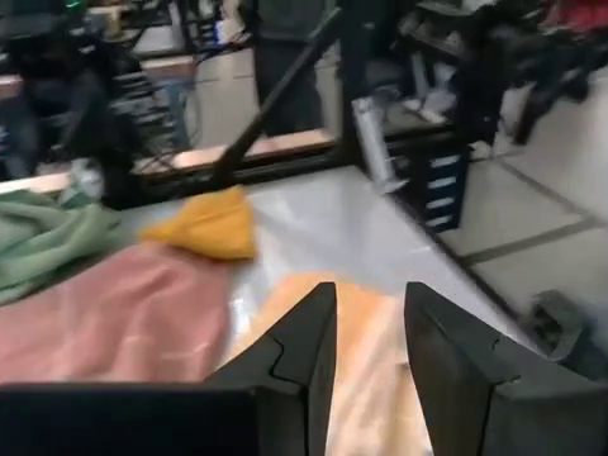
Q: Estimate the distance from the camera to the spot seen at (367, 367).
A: 0.335 metres
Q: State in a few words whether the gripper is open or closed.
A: Partly open
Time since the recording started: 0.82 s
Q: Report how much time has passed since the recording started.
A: 0.82 seconds have passed since the recording started.
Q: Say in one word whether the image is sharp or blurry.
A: Blurry
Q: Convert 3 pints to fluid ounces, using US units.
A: 3 US pints is 48 US fluid ounces.
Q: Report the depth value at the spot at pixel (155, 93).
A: 0.421 metres
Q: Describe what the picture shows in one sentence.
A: A black two-fingered gripper is held above a pale table with green, pink, yellow and peach cloths on it, with dark frames and equipment in the background.
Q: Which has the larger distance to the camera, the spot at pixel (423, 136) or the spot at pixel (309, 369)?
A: the spot at pixel (423, 136)
